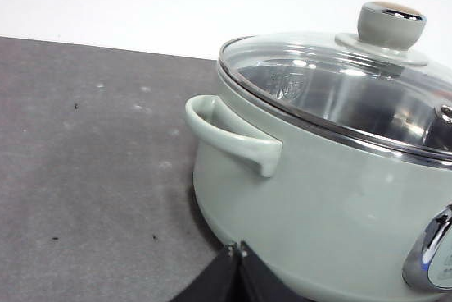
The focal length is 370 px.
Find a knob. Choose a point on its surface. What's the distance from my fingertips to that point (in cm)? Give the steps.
Where the fingertips would meet: pixel (236, 253), depth ≈ 13.3 cm
Knob: pixel (388, 25), depth ≈ 25.3 cm
Forward = object depth − fingertip depth = 25.3 − 13.3 = 12.0 cm
Right of the fingertips ≈ 10.3 cm
Down from the fingertips ≈ -13.0 cm
Distance = √(forward² + right² + down²) = √(12.0² + 10.3² + (-13.0)²) = 20.5 cm
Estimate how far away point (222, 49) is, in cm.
30.1
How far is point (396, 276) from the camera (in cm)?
24.8
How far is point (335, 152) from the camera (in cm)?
21.0
